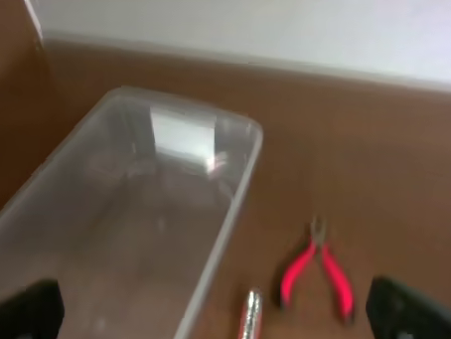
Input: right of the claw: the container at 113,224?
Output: no
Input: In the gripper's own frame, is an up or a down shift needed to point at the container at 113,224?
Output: down
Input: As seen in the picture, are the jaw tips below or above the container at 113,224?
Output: below
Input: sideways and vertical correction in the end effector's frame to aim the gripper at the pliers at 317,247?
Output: right: 11 cm and down: 15 cm
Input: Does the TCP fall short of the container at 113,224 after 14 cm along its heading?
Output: yes
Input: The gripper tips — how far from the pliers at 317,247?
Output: 29 cm
